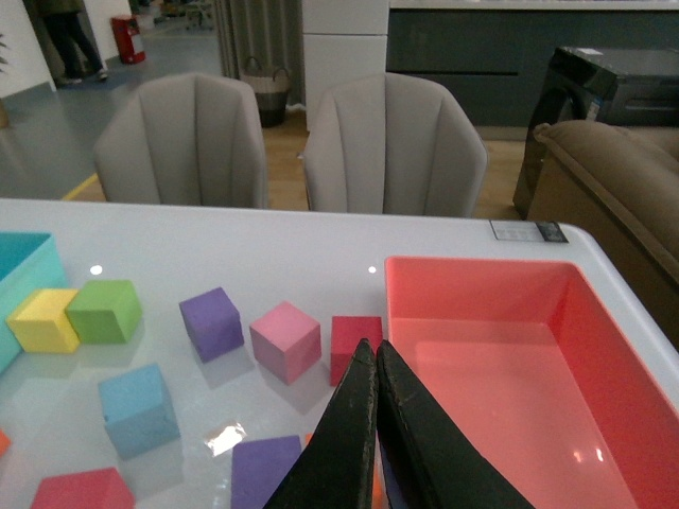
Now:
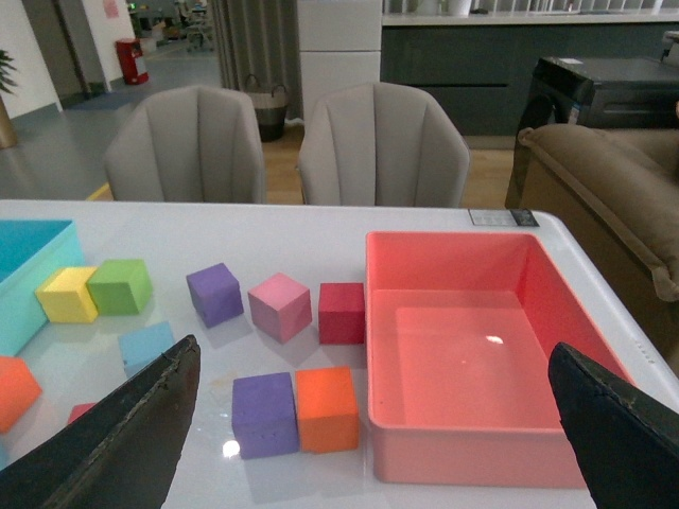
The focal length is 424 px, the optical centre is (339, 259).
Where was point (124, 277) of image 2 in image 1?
[109, 303]
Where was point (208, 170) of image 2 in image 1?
[205, 165]
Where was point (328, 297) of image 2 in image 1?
[341, 334]
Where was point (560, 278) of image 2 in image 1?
[611, 322]
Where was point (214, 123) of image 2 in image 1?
[213, 115]
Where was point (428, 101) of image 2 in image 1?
[443, 95]
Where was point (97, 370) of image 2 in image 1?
[76, 415]
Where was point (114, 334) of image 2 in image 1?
[96, 369]
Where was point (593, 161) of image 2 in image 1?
[618, 164]
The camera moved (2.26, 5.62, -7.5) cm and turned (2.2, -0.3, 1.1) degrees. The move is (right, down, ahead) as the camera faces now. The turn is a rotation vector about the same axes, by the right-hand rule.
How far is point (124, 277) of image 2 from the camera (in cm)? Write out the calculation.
Match in image 1: (109, 303)
Lens distortion: small
With the camera's turn undone = (109, 303) rotated by (-2.2, 0.3, -1.1) degrees = (112, 324)
Parallax in y = 324 - 277 = 47 px
Pixels from centre = 324 - 259 = 65 px
Depth = (focal length * move down - pixels from centre * move ahead) / parallax = (424 * 5.62 - 65 * (-7.5)) / 47 = (2382.88 - (-487.5)) / 47 = 2870.38 / 47 = 61.1 cm
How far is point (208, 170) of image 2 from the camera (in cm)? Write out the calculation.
Match in image 1: (205, 165)
Lens distortion: small
With the camera's turn undone = (205, 165) rotated by (-2.2, 0.3, -1.1) degrees = (207, 185)
Parallax in y = 185 - 170 = 15 px
Pixels from centre = 185 - 259 = -74 px
Depth = (focal length * move down - pixels from centre * move ahead) / parallax = (424 * 5.62 - (-74) * (-7.5)) / 15 = (2382.88 - 555) / 15 = 1827.88 / 15 = 121.9 cm
